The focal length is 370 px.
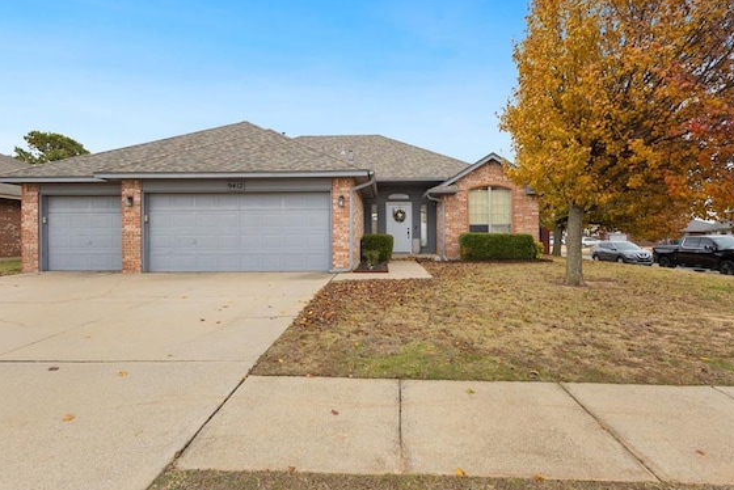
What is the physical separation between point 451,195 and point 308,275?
7.95 meters

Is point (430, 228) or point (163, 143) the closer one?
point (163, 143)

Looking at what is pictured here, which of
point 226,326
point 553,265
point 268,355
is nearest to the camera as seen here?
point 268,355

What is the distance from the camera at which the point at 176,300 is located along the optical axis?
744cm

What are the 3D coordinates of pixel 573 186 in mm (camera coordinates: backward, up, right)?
(-8294, 1319, 4656)

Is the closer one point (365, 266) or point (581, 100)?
point (581, 100)

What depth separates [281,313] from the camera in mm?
6230

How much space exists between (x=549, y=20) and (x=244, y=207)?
9535 mm

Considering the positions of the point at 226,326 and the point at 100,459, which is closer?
the point at 100,459

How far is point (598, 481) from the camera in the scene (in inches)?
81.3

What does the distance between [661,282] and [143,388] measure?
12.2 metres

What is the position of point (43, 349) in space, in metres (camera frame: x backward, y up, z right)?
(-4.49, -1.23, -3.82)

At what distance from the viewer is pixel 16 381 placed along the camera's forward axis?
3521 millimetres

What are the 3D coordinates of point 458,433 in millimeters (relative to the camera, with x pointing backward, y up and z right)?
(-2584, -1308, 637)

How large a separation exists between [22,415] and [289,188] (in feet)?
30.4

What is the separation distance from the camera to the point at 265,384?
11.3 ft

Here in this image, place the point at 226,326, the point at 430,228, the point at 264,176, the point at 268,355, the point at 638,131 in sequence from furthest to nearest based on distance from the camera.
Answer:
1. the point at 430,228
2. the point at 264,176
3. the point at 638,131
4. the point at 226,326
5. the point at 268,355

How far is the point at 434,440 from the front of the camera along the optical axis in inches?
98.2

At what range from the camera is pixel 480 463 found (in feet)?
7.36

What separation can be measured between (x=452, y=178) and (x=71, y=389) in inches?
571

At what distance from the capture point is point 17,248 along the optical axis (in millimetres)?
16536

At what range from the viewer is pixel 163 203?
1188 centimetres

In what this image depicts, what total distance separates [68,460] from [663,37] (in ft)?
33.7
